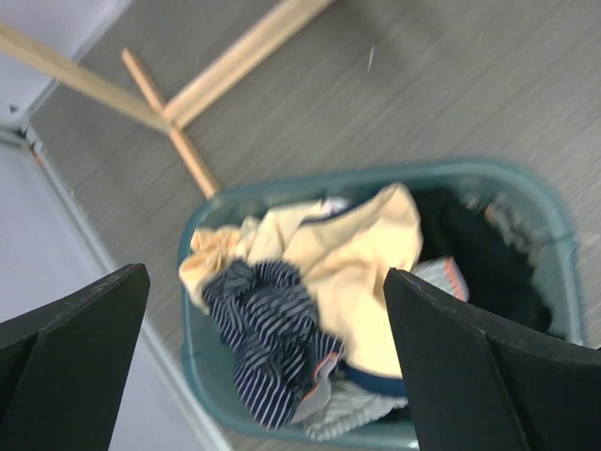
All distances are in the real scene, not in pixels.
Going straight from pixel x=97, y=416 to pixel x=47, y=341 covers 1.4 inches.
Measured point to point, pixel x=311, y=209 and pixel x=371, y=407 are 7.6 inches apart.
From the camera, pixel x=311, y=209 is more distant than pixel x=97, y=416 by 12.3 inches.
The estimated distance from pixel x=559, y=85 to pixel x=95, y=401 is 19.2 inches.
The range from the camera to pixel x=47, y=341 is 3.1 inches.
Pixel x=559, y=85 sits 16.8 inches from the camera.
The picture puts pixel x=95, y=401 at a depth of 4.0 inches.
